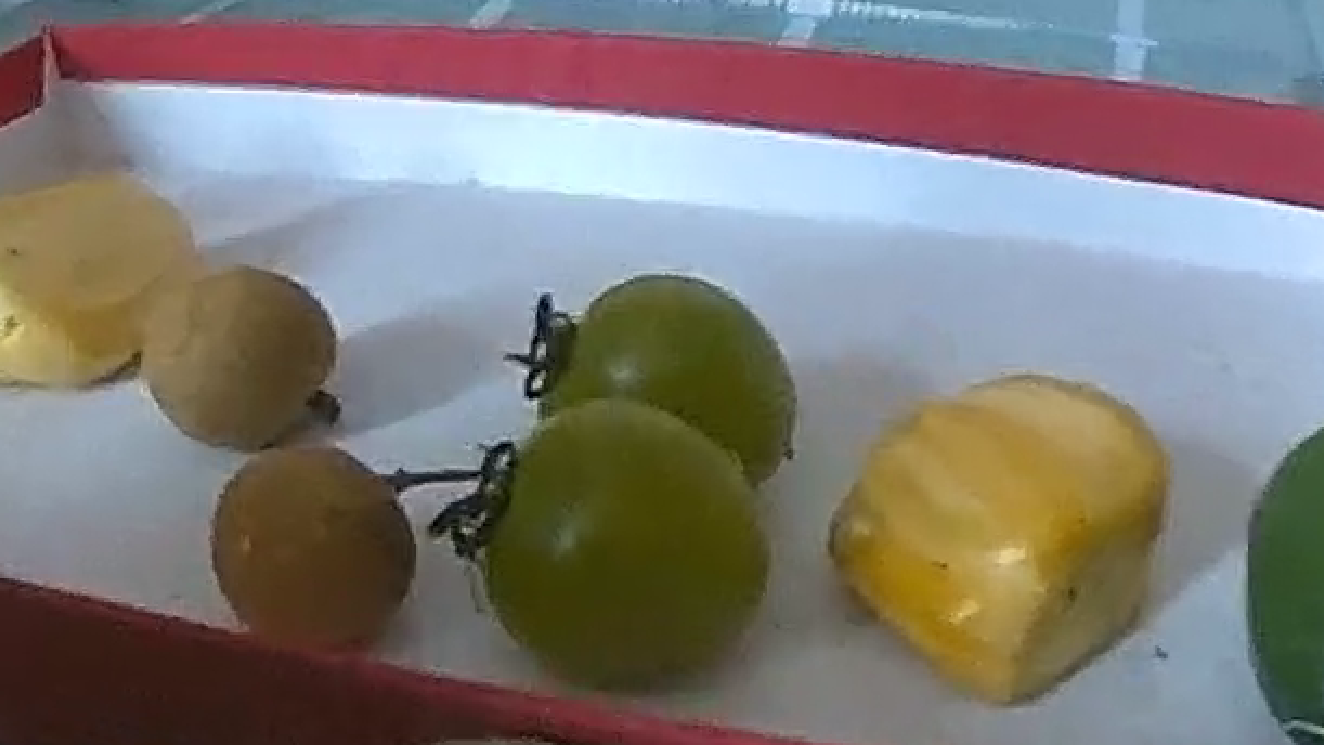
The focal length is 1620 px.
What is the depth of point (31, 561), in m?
0.23
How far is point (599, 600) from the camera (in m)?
0.20
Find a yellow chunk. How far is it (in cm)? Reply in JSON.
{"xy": [1000, 527], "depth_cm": 19.9}
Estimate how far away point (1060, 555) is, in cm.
19.6
